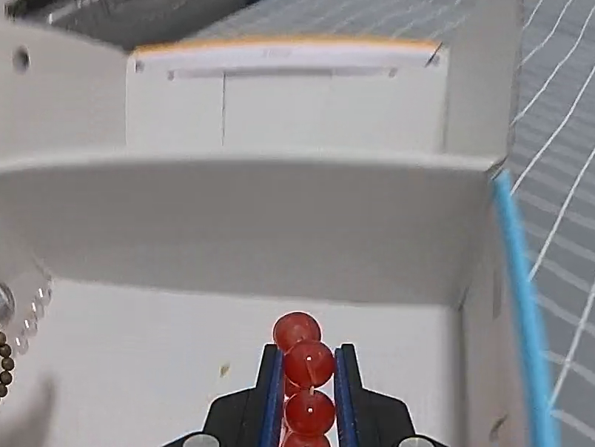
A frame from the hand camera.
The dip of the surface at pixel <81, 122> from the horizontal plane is 88°.
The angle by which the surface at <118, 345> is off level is 3°.
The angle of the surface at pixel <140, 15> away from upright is 6°.
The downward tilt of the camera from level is 43°.
